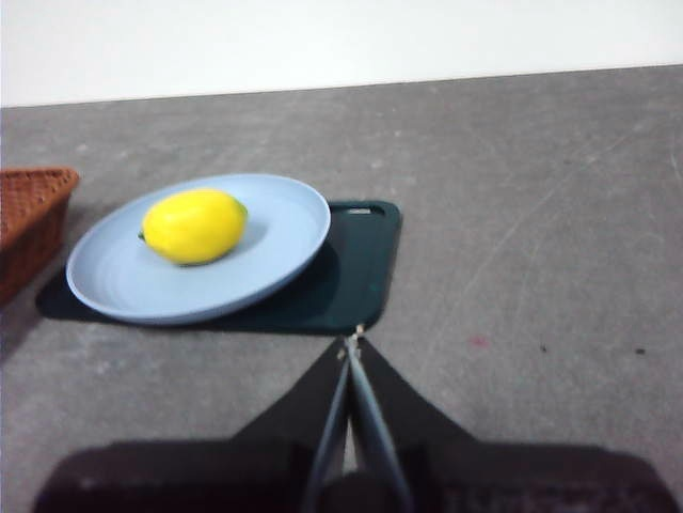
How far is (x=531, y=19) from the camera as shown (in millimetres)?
654

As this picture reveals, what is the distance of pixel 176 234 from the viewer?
348 millimetres

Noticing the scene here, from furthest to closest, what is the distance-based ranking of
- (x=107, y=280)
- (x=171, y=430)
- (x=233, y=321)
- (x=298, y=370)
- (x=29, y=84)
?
(x=29, y=84), (x=107, y=280), (x=233, y=321), (x=298, y=370), (x=171, y=430)

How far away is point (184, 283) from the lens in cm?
36.2

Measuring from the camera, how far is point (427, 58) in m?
0.70

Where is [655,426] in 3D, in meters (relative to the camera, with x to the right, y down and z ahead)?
(0.151, 0.085, 0.239)

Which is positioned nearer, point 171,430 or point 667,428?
point 667,428

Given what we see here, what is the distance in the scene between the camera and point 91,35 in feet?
2.49

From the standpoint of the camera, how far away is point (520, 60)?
68.7 cm

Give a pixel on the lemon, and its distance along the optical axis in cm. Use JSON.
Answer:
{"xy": [194, 224], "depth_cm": 35.0}

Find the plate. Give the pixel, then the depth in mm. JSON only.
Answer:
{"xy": [279, 251], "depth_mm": 380}

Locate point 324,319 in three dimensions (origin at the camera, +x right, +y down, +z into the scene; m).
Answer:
(-0.017, 0.042, 0.317)

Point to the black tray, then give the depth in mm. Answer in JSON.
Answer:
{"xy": [358, 268], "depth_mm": 360}

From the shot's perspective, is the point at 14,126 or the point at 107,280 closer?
the point at 107,280

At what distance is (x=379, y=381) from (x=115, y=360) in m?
0.27

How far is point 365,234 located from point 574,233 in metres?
0.16

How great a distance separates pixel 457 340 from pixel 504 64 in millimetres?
534

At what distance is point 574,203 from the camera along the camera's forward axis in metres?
0.41

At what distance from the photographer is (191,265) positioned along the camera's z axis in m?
0.38

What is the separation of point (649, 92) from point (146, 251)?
0.60 meters
